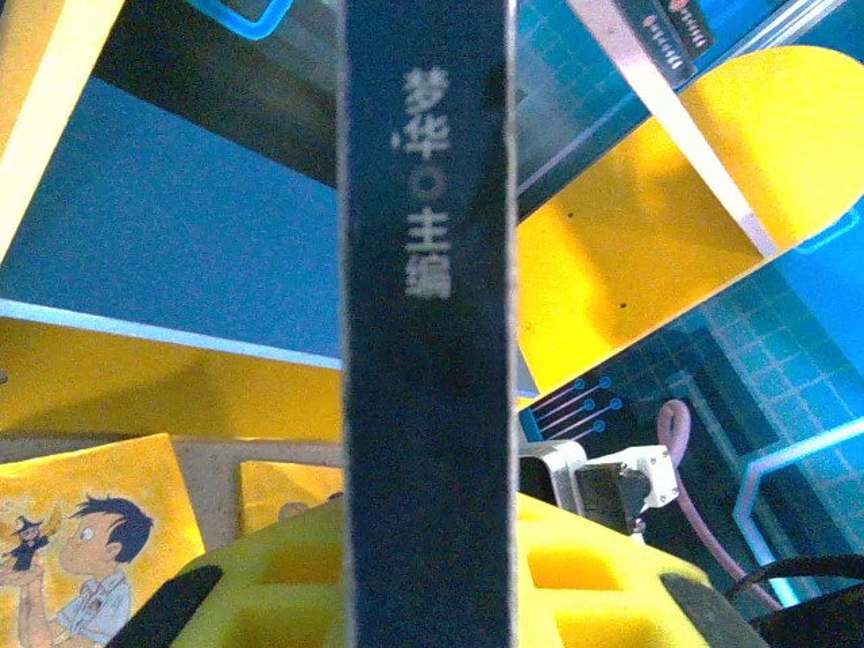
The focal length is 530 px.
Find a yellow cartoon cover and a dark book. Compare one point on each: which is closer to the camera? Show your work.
Yellow cartoon cover: pixel (97, 520), depth ≈ 32.6 cm
Dark book: pixel (652, 27), depth ≈ 22.0 cm
Depths: 22.0 < 32.6
Closer to the camera: dark book
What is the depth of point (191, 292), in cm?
31.5
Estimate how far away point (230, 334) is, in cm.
32.2
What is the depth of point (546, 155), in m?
0.834
